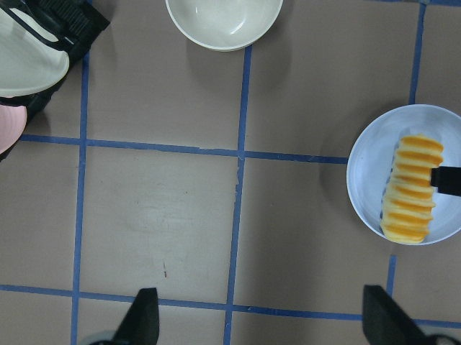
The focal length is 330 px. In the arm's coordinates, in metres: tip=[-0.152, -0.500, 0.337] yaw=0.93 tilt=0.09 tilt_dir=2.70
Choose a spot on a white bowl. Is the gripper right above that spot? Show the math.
White bowl: at (223, 25)
Spot straight below the gripper: (246, 205)
Gap right in the image ≈ -0.029 m
Gap up in the image ≈ 0.260 m
Image right, in the arm's axes = (cos(yaw), sin(yaw)) = (cos(0.93), sin(0.93)) = (0.598, 0.802)
Image up, in the arm's axes = (-sin(yaw), cos(yaw)) = (-0.802, 0.598)
Move = gap right × image right + gap up × image up = -0.029 × (0.598, 0.802) + 0.260 × (-0.802, 0.598) = (-0.226, 0.132) m
Goal = tip + move = (-0.152, -0.500) + (-0.226, 0.132) = (-0.378, -0.368) m
Distance to move = √((-0.226)² + 0.132²) = 0.262 m
Lined up (within 0.02 m)? 0.262 ≥ 0.02, so no
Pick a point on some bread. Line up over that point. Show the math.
Bread: at (408, 204)
Spot straight below the gripper: (246, 205)
Gap right in the image ≈ 0.218 m
Gap up in the image ≈ 0.004 m
Image right, in the arm's axes = (cos(yaw), sin(yaw)) = (cos(0.93), sin(0.93)) = (0.598, 0.802)
Image up, in the arm's axes = (-sin(yaw), cos(yaw)) = (-0.802, 0.598)
Move = gap right × image right + gap up × image up = 0.218 × (0.598, 0.802) + 0.004 × (-0.802, 0.598) = (0.127, 0.177) m
Goal = tip + move = (-0.152, -0.500) + (0.127, 0.177) = (-0.025, -0.323) m
Distance to move = √(0.127² + 0.177²) = 0.218 m
Lined up before moving (within 0.02 m)? 0.218 ≥ 0.02, so no
